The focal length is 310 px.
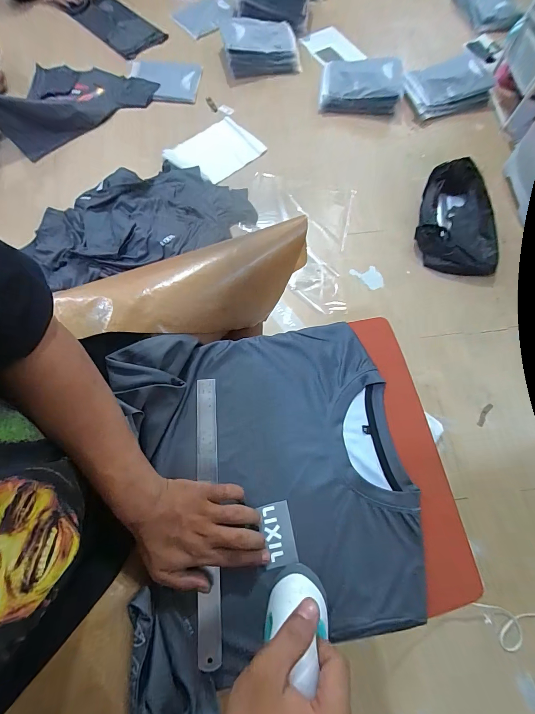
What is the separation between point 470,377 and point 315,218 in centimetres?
78.1

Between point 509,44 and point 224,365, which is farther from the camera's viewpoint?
point 509,44

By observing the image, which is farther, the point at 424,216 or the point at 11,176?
the point at 11,176

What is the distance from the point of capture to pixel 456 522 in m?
0.391

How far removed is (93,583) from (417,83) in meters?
1.850

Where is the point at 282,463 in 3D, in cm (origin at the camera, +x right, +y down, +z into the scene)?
(1.9, 14.2, 41.9)

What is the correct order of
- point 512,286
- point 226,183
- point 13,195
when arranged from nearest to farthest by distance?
1. point 512,286
2. point 226,183
3. point 13,195

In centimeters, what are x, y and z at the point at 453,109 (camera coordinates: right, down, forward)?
(79.3, -105.6, 132.2)

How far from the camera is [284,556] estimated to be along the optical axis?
0.382 m

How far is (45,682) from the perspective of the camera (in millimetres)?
304

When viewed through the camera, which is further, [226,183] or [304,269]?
[226,183]

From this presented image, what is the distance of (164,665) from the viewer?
0.345m

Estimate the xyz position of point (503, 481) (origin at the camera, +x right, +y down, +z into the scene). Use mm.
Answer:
(672, 353, 895)

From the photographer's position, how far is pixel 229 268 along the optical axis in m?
0.497

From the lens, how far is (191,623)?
366 millimetres

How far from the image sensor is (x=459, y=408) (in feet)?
3.140

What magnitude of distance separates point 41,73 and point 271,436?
6.906 ft

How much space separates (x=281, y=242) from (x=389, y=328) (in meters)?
0.238

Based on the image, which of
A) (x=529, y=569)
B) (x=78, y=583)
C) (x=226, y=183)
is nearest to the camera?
(x=78, y=583)

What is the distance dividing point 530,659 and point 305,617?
931 mm

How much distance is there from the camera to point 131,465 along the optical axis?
1.138 feet

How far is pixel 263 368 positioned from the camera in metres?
0.460

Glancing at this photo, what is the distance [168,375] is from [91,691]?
32.5 centimetres
